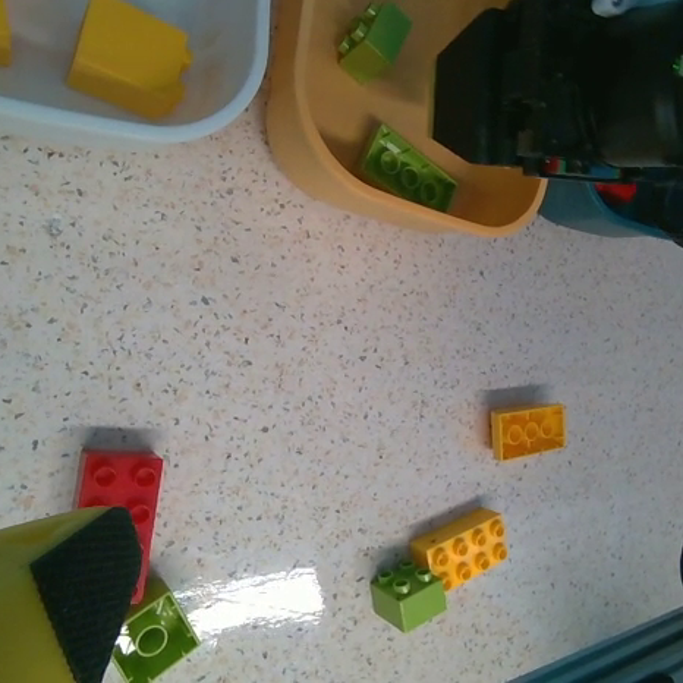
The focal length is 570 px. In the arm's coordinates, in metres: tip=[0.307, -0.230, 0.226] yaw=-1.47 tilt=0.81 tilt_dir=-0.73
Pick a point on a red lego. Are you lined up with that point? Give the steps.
Red lego: pixel (116, 478)
Spot straight below the gripper: (131, 417)
Error right in the image ≈ -0.009 m
Error up in the image ≈ -0.024 m
Image right, in the arm's axes = (cos(yaw), sin(yaw)) = (cos(-1.47), sin(-1.47)) = (0.101, -0.995)
Image up, in the arm's axes = (-sin(yaw), cos(yaw)) = (0.995, 0.101)
Move = error right · image right + error up · image up = -0.009 · (0.101, -0.995) + (-0.024) · (0.995, 0.101) = (-0.025, 0.007) m
Target = tip + move = (0.307, -0.230) + (-0.025, 0.007) = (0.282, -0.223) m
Distance to move = √((-0.025)² + 0.007²) = 0.026 m
Lined up (within 0.02 m)? 0.026 ≥ 0.02, so no
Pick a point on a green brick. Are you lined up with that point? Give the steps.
Green brick: pixel (409, 598)
Spot straight below the gripper: (131, 417)
Error right in the image ≈ 0.139 m
Error up in the image ≈ -0.108 m
Image right, in the arm's axes = (cos(yaw), sin(yaw)) = (cos(-1.47), sin(-1.47)) = (0.101, -0.995)
Image up, in the arm's axes = (-sin(yaw), cos(yaw)) = (0.995, 0.101)
Move = error right · image right + error up · image up = 0.139 · (0.101, -0.995) + (-0.108) · (0.995, 0.101) = (-0.093, -0.149) m
Target = tip + move = (0.307, -0.230) + (-0.093, -0.149) = (0.214, -0.379) m
Distance to move = √((-0.093)² + (-0.149)²) = 0.176 m
Lined up (within 0.02 m)? 0.176 ≥ 0.02, so no
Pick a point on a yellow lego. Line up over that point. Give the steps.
Yellow lego: pixel (462, 550)
Spot straight below the gripper: (131, 417)
Error right in the image ≈ 0.187 m
Error up in the image ≈ -0.093 m
Image right, in the arm's axes = (cos(yaw), sin(yaw)) = (cos(-1.47), sin(-1.47)) = (0.101, -0.995)
Image up, in the arm's axes = (-sin(yaw), cos(yaw)) = (0.995, 0.101)
Move = error right · image right + error up · image up = 0.187 · (0.101, -0.995) + (-0.093) · (0.995, 0.101) = (-0.074, -0.195) m
Target = tip + move = (0.307, -0.230) + (-0.074, -0.195) = (0.233, -0.425) m
Distance to move = √((-0.074)² + (-0.195)²) = 0.209 m
Lined up already (within 0.02 m)? 0.209 ≥ 0.02, so no
